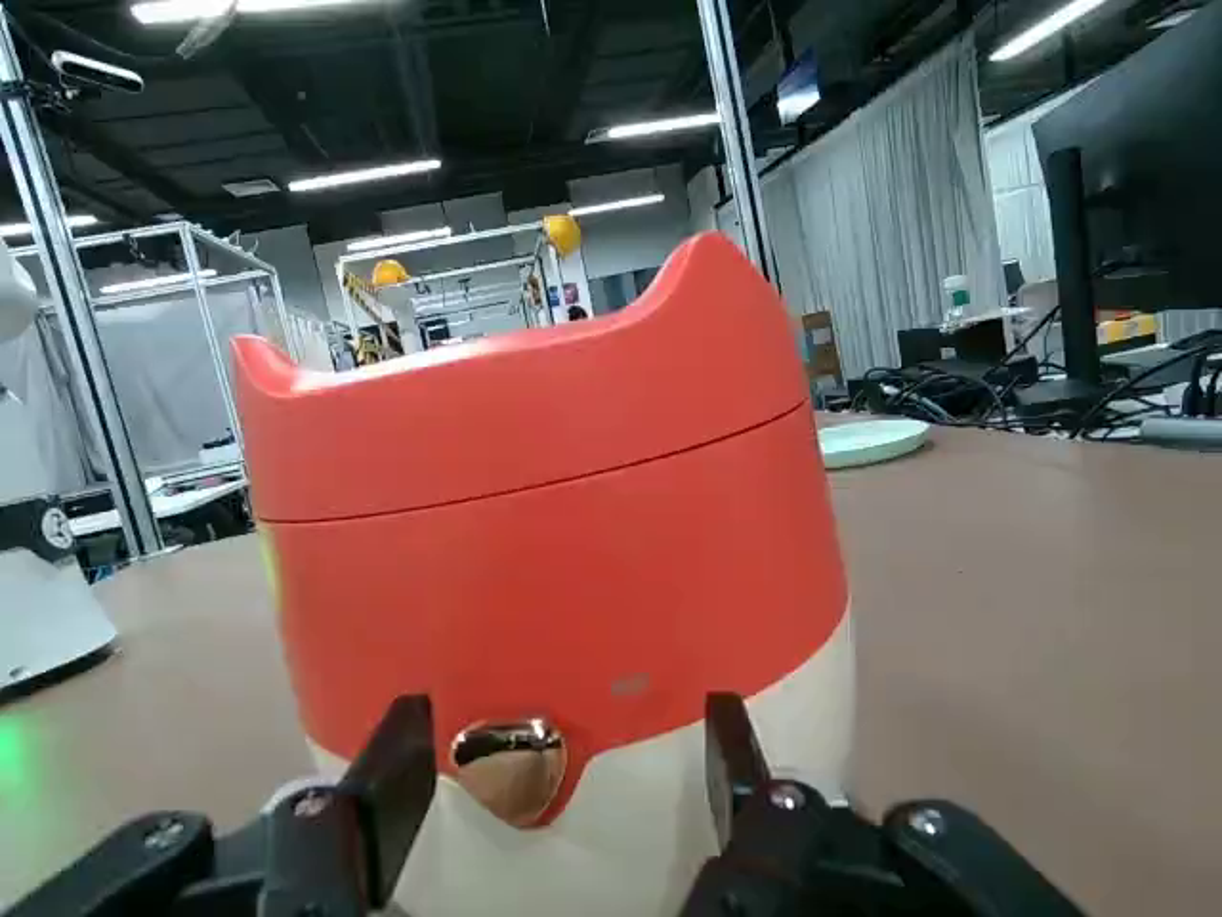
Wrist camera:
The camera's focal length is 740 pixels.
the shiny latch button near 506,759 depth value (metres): 0.16
